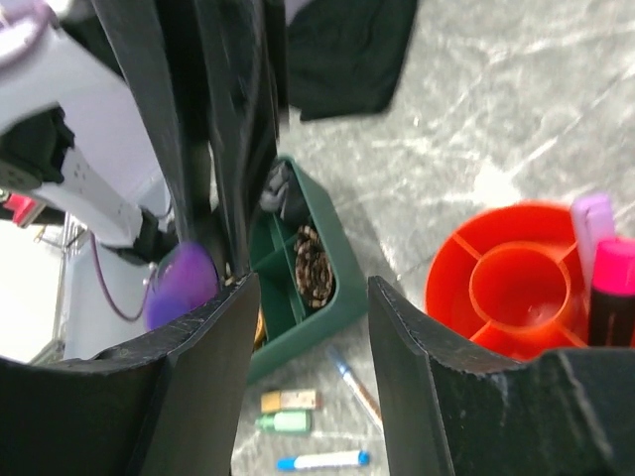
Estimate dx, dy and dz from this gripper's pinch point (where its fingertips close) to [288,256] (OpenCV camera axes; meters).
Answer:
(-0.039, 0.007, 0.329)

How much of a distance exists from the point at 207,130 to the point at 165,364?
13.2 cm

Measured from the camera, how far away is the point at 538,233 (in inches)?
12.78

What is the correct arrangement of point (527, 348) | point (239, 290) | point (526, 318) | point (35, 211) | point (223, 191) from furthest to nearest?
point (35, 211) → point (526, 318) → point (527, 348) → point (223, 191) → point (239, 290)

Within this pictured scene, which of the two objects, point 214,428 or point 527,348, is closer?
point 214,428

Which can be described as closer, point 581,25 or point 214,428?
point 214,428

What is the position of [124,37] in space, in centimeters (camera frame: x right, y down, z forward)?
(-7.1, -7.1, 13.8)

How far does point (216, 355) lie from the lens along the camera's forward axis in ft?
0.314

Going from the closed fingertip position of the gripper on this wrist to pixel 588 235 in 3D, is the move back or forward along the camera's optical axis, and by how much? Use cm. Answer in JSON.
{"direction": "forward", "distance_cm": 10.8}

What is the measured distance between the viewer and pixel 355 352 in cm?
45.8

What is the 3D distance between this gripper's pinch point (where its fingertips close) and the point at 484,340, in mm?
202

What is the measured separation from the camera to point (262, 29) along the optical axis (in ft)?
0.463

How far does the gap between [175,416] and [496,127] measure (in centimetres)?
46.2

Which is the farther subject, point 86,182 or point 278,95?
point 86,182

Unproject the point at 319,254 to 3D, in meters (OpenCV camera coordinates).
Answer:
(-0.006, 0.022, 0.464)

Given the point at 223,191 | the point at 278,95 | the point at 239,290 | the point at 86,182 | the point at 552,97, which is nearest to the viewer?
the point at 239,290

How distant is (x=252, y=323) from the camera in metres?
0.139

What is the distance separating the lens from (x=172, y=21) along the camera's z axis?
14.2 cm

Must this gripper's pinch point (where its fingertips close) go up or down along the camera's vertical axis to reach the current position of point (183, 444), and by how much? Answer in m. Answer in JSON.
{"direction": "down", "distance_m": 0.022}

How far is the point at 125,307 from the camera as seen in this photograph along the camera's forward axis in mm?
806

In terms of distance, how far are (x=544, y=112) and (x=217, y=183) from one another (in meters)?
0.391

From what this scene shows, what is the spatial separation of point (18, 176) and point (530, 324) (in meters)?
0.510

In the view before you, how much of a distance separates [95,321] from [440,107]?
84.7 centimetres

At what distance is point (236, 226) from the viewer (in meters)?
0.174

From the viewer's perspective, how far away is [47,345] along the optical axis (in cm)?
95.5

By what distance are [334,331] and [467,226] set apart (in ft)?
0.716

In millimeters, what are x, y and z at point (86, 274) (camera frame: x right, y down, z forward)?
(-611, 99, 993)
